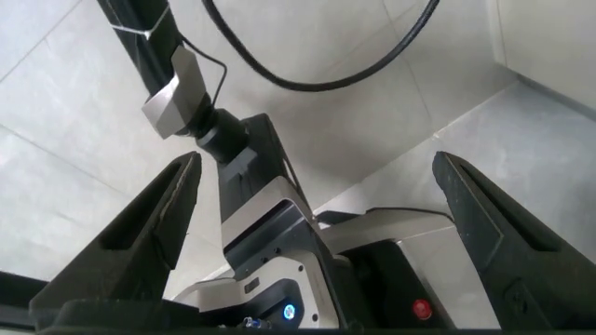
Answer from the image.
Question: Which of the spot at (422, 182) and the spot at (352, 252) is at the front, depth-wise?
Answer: spot at (352, 252)

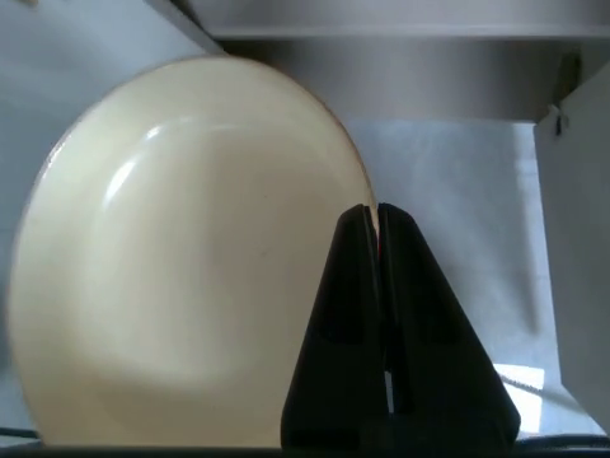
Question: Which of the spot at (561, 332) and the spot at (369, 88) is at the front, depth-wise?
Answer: spot at (561, 332)

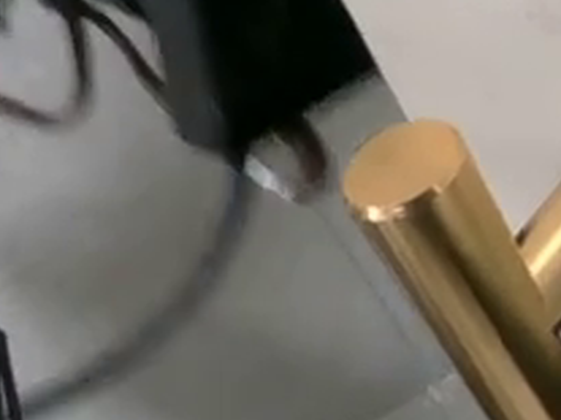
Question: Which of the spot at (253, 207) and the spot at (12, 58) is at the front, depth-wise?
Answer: spot at (12, 58)

